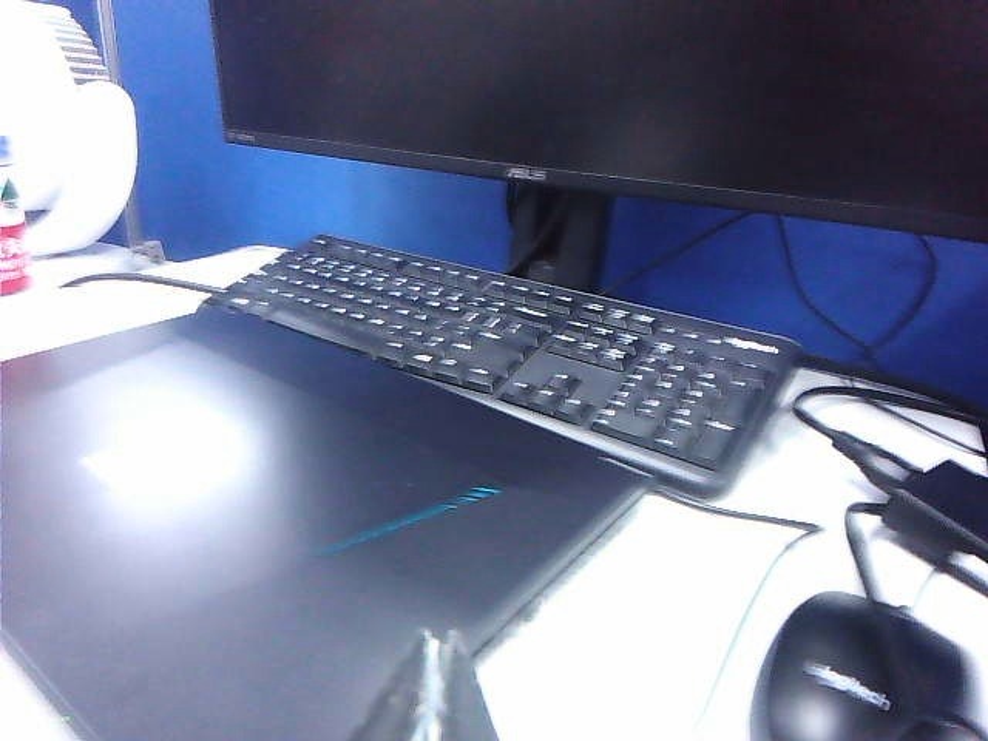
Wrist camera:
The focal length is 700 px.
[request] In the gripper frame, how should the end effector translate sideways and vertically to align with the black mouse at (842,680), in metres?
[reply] To center the black mouse at (842,680) on the tool axis, the gripper moves 0.112 m to the right and 0.115 m down.
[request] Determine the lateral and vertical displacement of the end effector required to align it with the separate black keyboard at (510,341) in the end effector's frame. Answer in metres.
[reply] The sideways and vertical offset from the gripper's axis to the separate black keyboard at (510,341) is 0.006 m to the right and 0.154 m down.
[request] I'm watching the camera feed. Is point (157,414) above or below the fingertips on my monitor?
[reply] In the camera image, point (157,414) is above the fingertips.
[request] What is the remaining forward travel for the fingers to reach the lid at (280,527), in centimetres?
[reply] 14.6 cm or so.
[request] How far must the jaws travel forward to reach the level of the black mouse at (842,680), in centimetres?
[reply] Still 7.6 cm.
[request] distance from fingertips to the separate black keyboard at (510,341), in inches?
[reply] approx 15.3 in
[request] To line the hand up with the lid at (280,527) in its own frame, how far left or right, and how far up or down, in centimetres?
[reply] The alignment correction needed for the lid at (280,527) in the gripper's frame is 8.5 cm to the left and 12.3 cm down.
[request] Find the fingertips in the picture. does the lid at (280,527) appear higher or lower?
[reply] The lid at (280,527) is higher in the picture.
